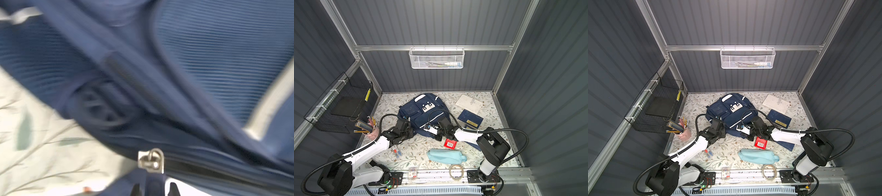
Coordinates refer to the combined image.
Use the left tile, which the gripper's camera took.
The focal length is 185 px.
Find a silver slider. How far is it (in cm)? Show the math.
Location: (150, 158)
Edge pixels: (137, 160), (164, 161)
Span in the image = sqrt((164 - 137)^2 + (161 - 160)^2) = 27 px
True span ≈ 1.3 cm
Depth = focal length * true span / span in the image = 185 * 1.3 / 27 = 8.9 cm
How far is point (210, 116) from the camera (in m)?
0.11
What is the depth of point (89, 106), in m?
0.11
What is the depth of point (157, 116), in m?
0.12
